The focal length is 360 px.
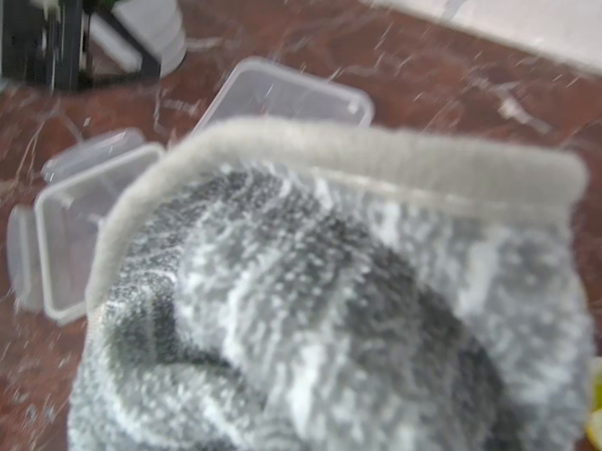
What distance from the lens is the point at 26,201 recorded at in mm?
493

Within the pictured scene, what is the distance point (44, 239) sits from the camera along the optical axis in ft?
1.508

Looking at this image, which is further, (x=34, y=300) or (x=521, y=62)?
(x=521, y=62)

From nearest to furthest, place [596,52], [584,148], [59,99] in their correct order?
[584,148] < [596,52] < [59,99]

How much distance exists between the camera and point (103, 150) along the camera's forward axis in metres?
0.486

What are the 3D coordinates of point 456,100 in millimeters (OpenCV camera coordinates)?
(203, -151, 468)

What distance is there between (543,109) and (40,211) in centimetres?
63.9

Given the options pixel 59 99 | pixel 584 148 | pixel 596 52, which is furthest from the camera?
pixel 59 99

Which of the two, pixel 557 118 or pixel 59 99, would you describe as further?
pixel 59 99

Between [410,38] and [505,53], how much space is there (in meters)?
0.131

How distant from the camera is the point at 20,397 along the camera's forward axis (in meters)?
0.391

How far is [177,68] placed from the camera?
1.822ft

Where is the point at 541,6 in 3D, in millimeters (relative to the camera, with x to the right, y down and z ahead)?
(319, -271, 471)

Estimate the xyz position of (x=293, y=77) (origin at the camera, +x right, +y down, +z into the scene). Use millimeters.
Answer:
(-8, -159, 430)

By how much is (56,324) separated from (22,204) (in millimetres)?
169

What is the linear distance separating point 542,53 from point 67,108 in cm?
66.7

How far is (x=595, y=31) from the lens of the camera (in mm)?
457

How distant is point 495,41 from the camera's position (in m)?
0.498

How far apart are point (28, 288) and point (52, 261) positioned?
0.117 ft

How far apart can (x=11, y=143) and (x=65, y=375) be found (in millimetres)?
328

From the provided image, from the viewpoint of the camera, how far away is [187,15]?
600mm

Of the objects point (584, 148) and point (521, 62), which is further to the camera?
point (521, 62)

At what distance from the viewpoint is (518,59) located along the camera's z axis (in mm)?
482
